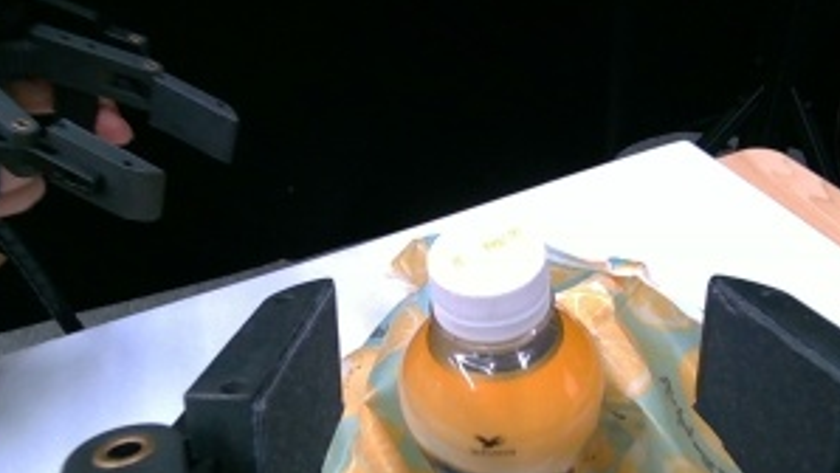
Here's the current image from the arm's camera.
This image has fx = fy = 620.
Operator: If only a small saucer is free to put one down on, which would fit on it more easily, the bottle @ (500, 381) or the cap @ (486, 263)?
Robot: the cap
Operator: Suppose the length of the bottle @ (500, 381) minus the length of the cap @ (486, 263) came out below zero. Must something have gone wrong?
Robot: yes
